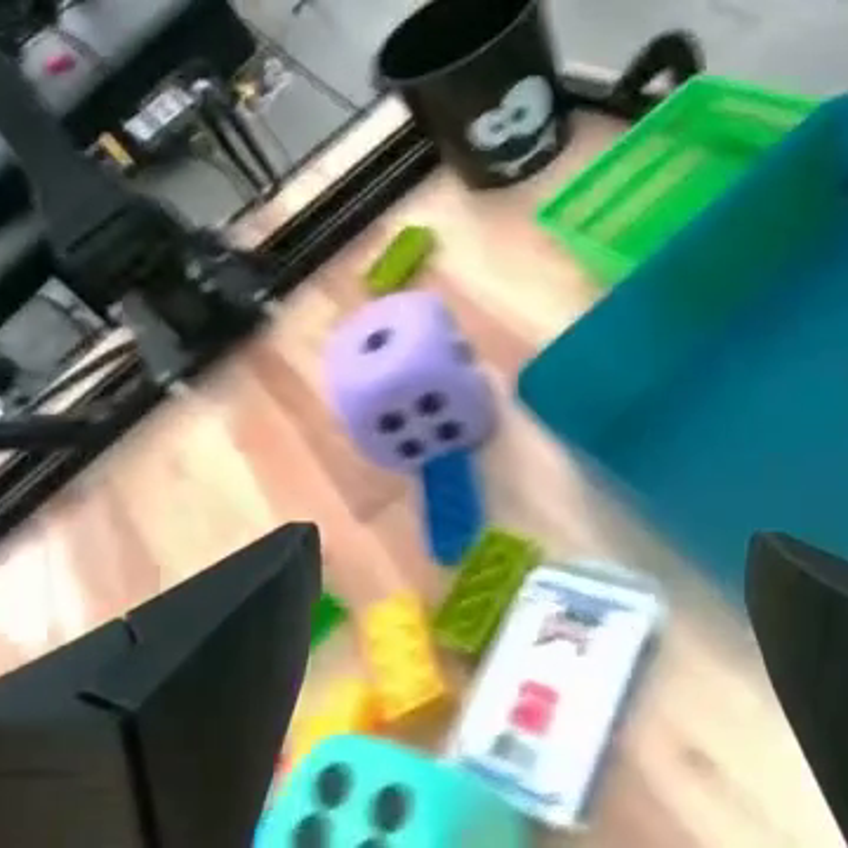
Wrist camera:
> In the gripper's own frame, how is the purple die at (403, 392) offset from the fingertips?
4.5 centimeters left, 7.7 centimeters down, 31.0 centimeters forward
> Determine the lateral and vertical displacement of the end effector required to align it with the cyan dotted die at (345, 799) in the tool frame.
5.5 centimeters left, 17.6 centimeters down
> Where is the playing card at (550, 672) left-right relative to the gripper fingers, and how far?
2.8 centimeters right
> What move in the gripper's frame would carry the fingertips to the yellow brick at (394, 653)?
4.6 centimeters left, 18.9 centimeters down, 22.7 centimeters forward
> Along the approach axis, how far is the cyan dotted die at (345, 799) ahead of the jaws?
12.2 centimeters
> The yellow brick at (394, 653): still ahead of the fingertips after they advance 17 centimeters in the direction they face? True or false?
True
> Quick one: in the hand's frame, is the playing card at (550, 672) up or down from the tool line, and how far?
17.1 centimeters down
